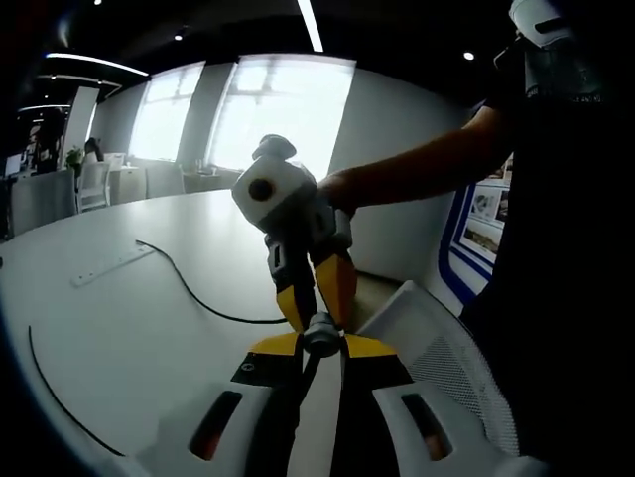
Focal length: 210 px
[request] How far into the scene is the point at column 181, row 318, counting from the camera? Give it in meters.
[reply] It's 0.308 meters away.
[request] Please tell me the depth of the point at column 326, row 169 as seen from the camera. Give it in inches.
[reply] I'd say 92.9 inches.
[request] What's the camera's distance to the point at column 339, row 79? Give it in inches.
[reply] The camera is 79.3 inches from the point at column 339, row 79.
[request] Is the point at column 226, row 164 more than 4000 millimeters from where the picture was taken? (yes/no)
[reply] no
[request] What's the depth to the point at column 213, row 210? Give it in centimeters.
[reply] That's 105.8 centimeters.
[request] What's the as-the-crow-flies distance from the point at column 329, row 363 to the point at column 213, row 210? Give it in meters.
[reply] Roughly 1.034 meters in a straight line.
